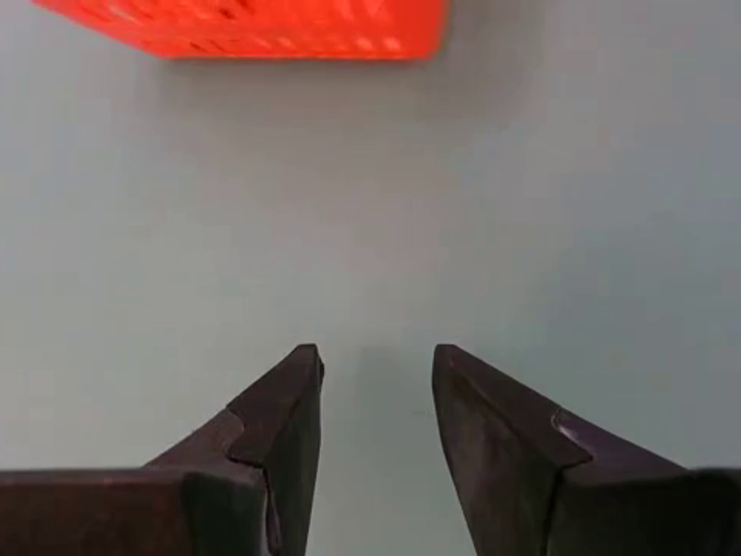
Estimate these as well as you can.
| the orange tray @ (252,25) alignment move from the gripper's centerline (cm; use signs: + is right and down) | -2.8, -7.2 |
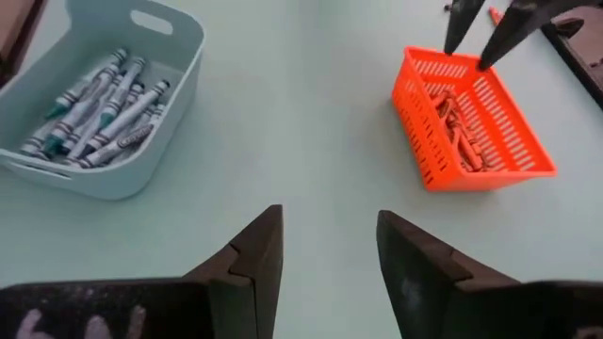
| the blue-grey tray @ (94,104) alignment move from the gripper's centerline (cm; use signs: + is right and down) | -16.8, -2.4 |
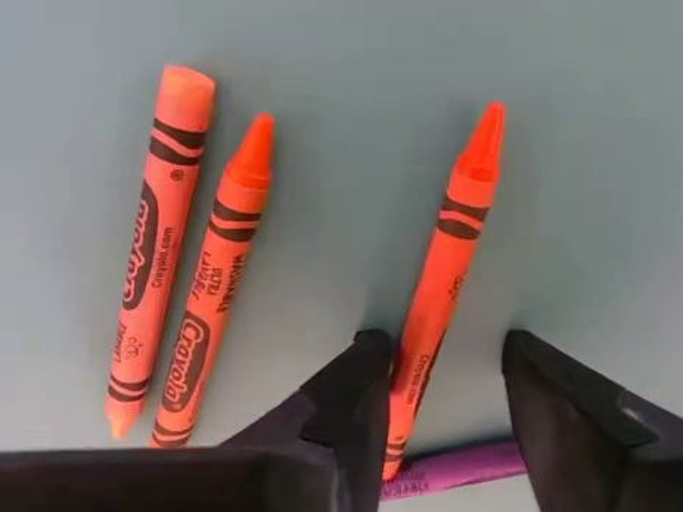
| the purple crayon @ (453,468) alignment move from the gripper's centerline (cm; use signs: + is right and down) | +0.2, +2.9 |
